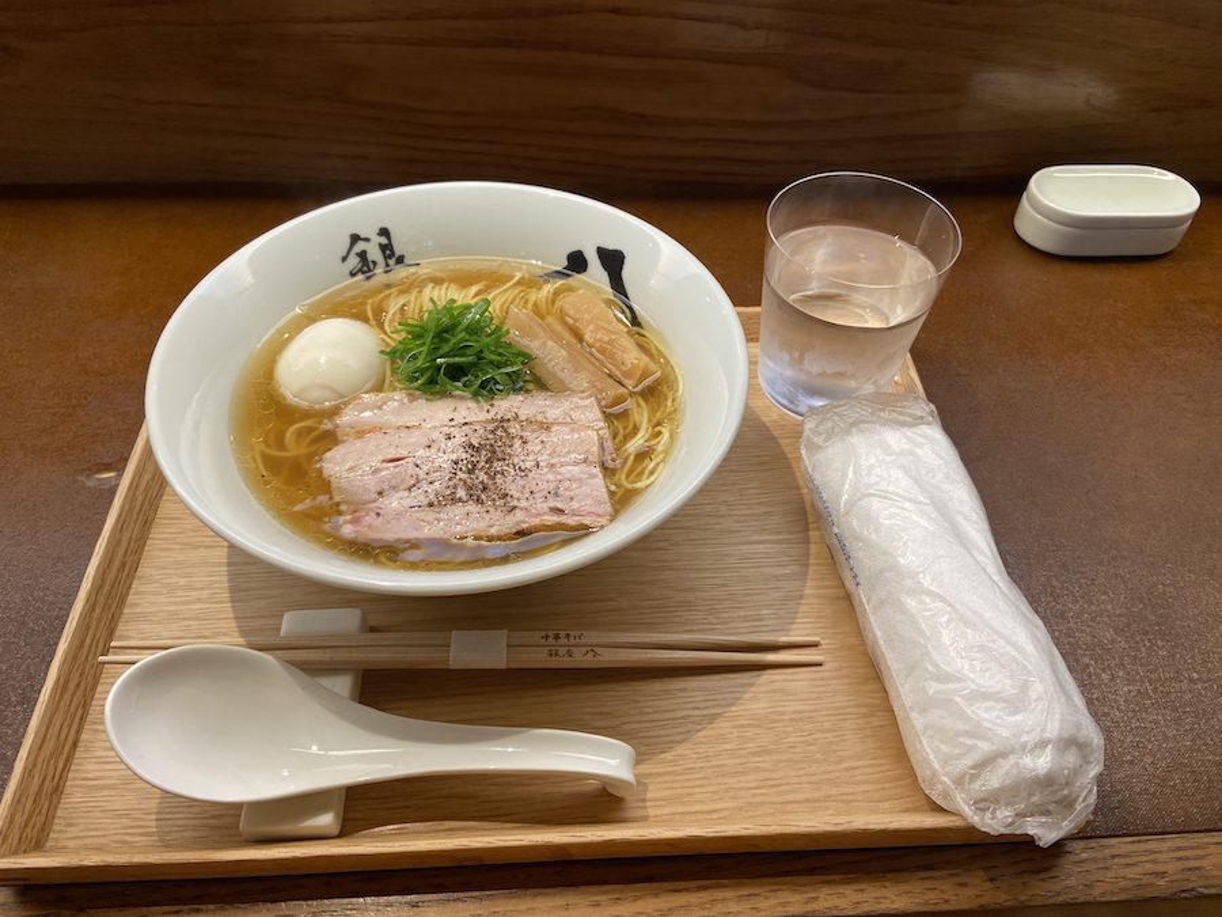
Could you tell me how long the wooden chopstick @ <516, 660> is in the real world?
226 mm
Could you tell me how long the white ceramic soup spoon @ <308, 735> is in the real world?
153 mm
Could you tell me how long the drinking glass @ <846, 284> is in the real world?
99 mm
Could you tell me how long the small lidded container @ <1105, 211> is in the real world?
89 mm
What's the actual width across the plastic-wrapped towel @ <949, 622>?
48 mm
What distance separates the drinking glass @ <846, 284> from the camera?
432 mm
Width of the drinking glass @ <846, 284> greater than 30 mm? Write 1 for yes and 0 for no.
1
